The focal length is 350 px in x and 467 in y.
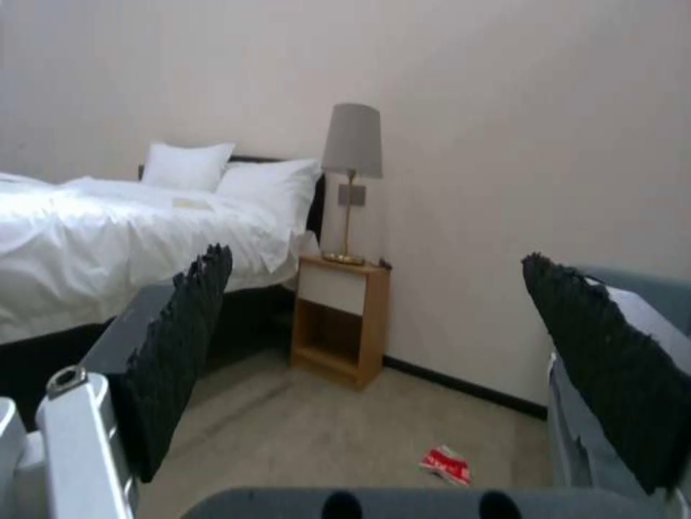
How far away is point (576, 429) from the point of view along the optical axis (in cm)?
81.8

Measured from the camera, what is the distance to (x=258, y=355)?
6.321ft

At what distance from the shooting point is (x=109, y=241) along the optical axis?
0.97 m

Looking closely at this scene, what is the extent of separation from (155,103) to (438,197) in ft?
7.76

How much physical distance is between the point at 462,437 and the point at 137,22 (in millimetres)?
3325

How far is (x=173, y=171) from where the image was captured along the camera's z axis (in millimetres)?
2456

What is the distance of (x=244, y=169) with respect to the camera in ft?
7.37

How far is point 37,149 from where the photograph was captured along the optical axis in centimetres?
363.3

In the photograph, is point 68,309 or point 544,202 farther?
point 544,202

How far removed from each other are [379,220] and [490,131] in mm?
682

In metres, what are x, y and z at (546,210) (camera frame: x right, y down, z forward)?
(0.966, -0.184, 1.675)

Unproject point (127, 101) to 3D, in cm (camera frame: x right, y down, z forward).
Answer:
(-186.8, -102.4, 299.0)

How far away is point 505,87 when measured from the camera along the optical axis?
1.74m

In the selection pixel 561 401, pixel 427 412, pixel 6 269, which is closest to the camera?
pixel 6 269

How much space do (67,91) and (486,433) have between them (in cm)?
413.6

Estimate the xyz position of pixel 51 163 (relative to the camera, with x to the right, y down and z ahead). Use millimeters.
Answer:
(-3014, -747, 3573)

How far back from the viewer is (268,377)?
5.547ft

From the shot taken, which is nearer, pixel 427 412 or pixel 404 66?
pixel 427 412

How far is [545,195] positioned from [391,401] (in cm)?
104.7

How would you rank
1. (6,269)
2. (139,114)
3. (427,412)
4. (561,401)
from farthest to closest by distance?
(139,114) → (427,412) → (561,401) → (6,269)

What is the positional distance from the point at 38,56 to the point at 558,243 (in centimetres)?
472.7

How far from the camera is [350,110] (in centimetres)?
171.2

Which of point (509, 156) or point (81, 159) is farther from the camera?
point (81, 159)
